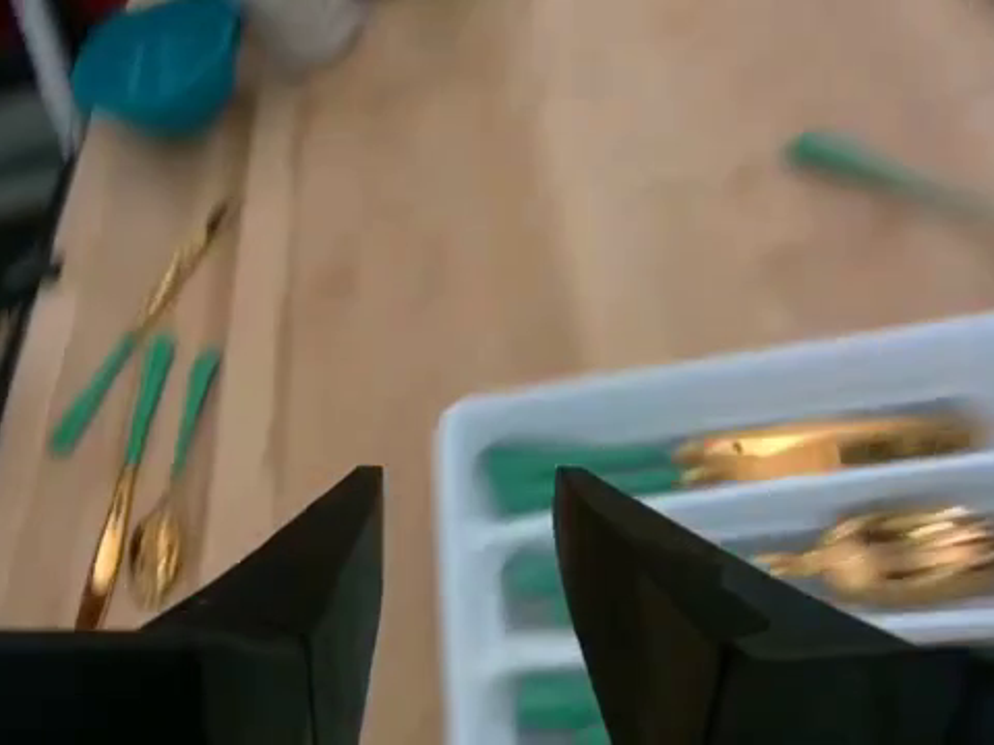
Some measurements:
(1) Would the teal-green handle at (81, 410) survive a crop that discards everything to the right of the gripper?
Solution: yes
(2) To grab the teal-green handle, should the gripper head right or left in the camera's view?
Solution: left
